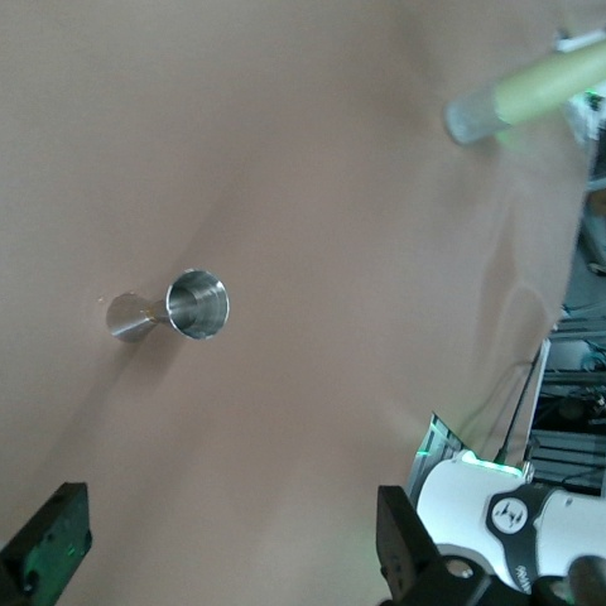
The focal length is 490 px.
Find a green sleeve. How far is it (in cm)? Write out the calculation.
Position in the image: (546, 90)
Edges: (552, 54), (571, 96)
Apparent span = √((571 − 552)² + (96 − 54)²) = 46 px
Actual span ≈ 6.0 cm
Distance from the camera = focal length × actual span / apparent span = 490 × 6.0 / 46 = 63.9 cm
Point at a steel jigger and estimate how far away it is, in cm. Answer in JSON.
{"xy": [192, 307], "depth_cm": 35.6}
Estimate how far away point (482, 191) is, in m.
0.815
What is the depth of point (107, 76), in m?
0.426
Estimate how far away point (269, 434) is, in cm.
49.5
